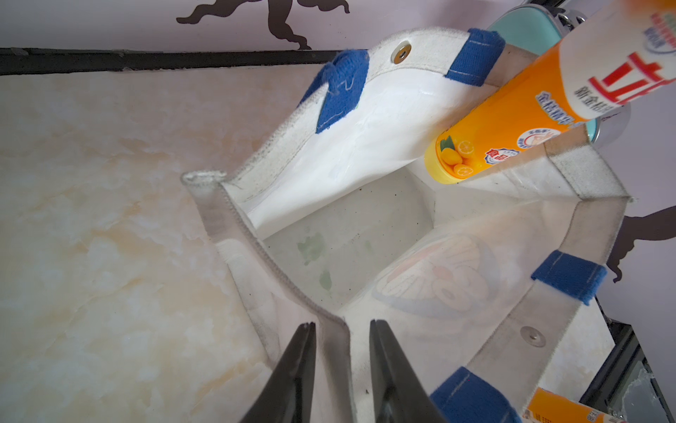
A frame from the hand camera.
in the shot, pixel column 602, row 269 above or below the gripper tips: above
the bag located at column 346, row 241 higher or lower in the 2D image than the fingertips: higher
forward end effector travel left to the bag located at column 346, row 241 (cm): 22.7
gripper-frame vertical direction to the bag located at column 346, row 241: down
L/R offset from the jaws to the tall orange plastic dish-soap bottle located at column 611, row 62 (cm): right: 13.9
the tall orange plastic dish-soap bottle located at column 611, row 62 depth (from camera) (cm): 12.0
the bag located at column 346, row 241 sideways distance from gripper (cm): right: 1.0
